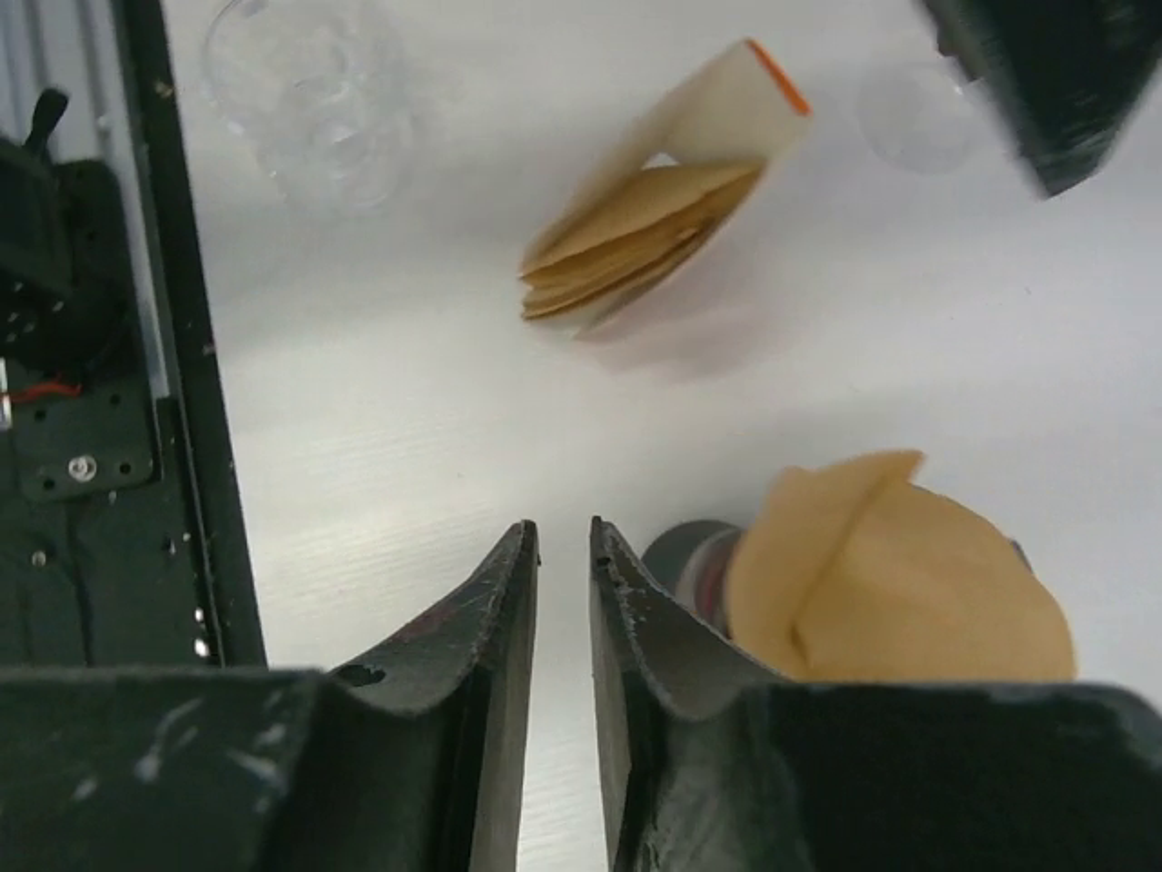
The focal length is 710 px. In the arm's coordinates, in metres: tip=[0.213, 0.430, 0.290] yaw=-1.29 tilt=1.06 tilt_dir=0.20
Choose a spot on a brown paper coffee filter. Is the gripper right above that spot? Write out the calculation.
Brown paper coffee filter: pixel (865, 576)
Spot straight below the gripper: (500, 559)
Offset right in the image: about 0.106 m
Offset up in the image: about -0.009 m
Image right, in the arm's axes = (cos(yaw), sin(yaw)) = (cos(-1.29), sin(-1.29)) = (0.277, -0.961)
Image up, in the arm's axes = (-sin(yaw), cos(yaw)) = (0.961, 0.277)
Move = offset right * image right + offset up * image up = 0.106 * (0.277, -0.961) + (-0.009) * (0.961, 0.277) = (0.021, -0.104) m
Target = tip + move = (0.213, 0.430) + (0.021, -0.104) = (0.234, 0.326) m
Length of the move = sqrt(0.021^2 + (-0.104)^2) = 0.106 m
Lined up (within 0.02 m)? 0.106 >= 0.02, so no
